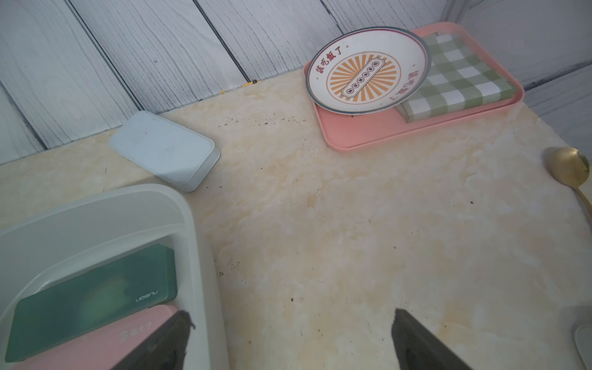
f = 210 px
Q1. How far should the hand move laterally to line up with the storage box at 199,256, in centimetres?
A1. Probably 8.8 cm left.

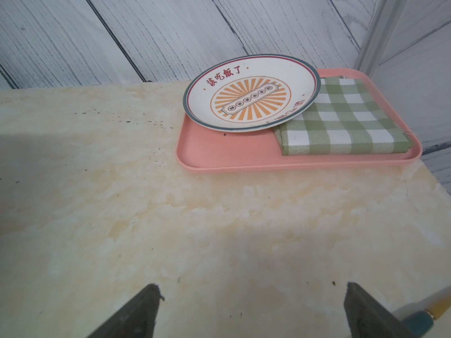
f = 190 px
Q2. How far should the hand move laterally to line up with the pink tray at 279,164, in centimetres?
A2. Probably 2.8 cm right.

